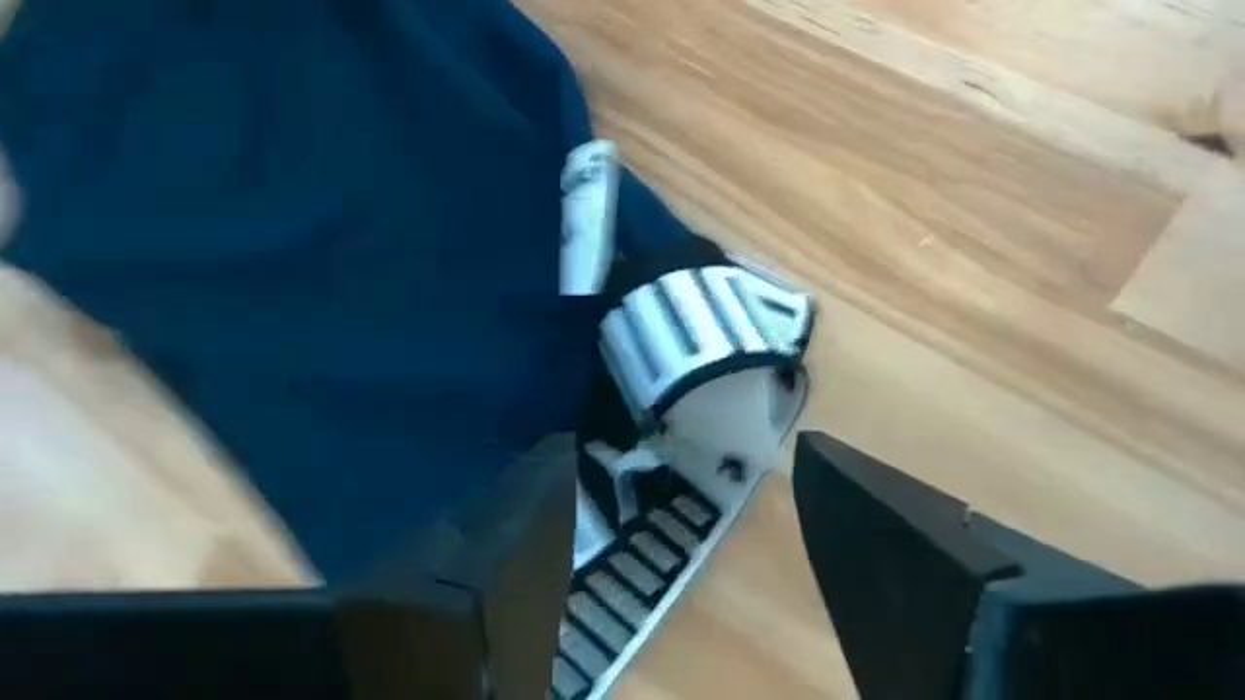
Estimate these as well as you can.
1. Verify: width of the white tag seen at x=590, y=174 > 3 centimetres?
no
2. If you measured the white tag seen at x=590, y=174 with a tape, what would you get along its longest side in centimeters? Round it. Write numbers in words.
five centimetres
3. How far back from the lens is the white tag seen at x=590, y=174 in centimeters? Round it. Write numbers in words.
twenty centimetres
